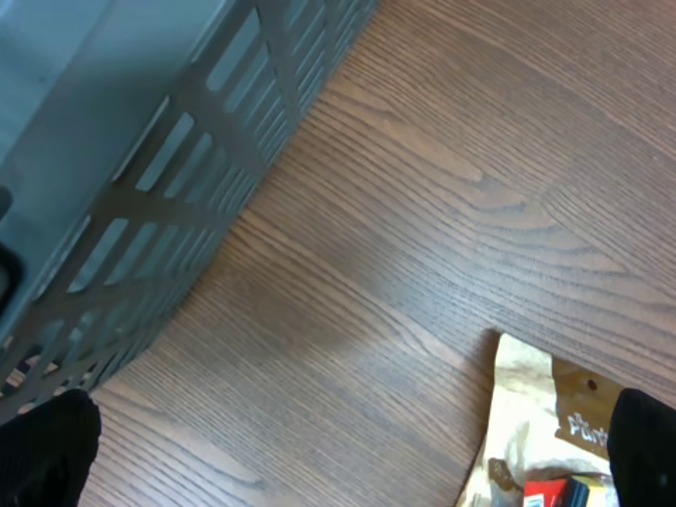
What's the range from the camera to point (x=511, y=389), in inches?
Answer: The depth is 12.7 inches.
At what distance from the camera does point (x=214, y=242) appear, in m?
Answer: Estimated at 0.297 meters.
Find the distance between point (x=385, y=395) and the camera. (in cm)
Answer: 34.2 centimeters or so.
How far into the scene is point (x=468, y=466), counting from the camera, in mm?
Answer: Its depth is about 341 millimeters.
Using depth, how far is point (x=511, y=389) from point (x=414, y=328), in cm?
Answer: Roughly 8.0 centimeters.
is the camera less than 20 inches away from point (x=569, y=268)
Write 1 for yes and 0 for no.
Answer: 1
